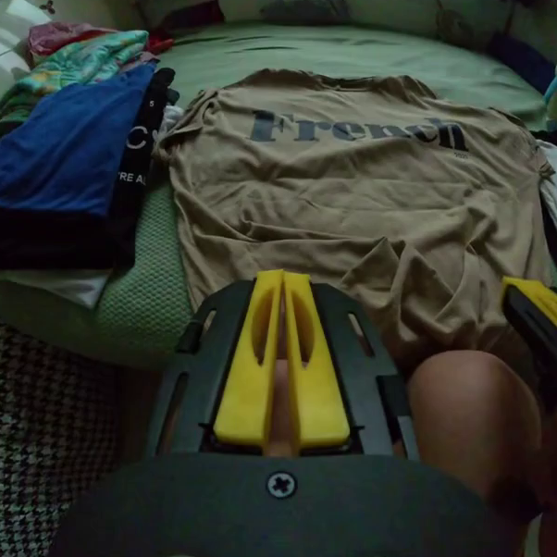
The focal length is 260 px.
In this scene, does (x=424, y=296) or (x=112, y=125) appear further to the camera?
(x=112, y=125)

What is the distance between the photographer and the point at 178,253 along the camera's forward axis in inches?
17.19

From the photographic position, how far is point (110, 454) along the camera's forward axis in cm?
74.6

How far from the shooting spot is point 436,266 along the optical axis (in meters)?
0.369

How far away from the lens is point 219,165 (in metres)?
0.501

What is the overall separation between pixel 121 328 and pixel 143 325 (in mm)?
49

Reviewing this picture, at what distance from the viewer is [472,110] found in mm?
534

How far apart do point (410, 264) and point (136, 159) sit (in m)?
0.536

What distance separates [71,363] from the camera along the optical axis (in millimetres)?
641

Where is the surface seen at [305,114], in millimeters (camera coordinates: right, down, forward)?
(66, -417, 585)

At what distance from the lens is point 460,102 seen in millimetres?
627

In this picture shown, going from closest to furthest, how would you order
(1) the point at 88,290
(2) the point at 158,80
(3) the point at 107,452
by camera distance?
(1) the point at 88,290 < (2) the point at 158,80 < (3) the point at 107,452

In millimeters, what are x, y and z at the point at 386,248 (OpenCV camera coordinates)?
(157, -45, 358)

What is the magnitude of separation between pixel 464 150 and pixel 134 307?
79.8 centimetres

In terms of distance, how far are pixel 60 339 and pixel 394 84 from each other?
1102mm

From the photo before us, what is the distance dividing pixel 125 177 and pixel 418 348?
59.8 centimetres

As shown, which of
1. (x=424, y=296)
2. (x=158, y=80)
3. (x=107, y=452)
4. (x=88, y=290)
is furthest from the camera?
(x=107, y=452)

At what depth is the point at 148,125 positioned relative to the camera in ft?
1.528

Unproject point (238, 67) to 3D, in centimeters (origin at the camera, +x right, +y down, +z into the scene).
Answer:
(-16.3, -83.3, 82.6)

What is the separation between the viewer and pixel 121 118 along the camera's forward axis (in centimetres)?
42.9

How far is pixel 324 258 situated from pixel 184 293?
0.765ft

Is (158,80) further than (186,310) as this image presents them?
Yes

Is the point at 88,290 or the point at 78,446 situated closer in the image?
the point at 88,290
